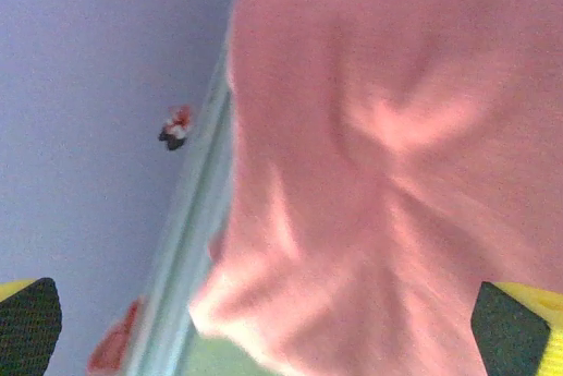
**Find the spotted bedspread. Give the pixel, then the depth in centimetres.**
I'd need a view that shows the spotted bedspread, and this one doesn't.

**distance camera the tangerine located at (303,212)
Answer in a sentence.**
There isn't a tangerine in this view.

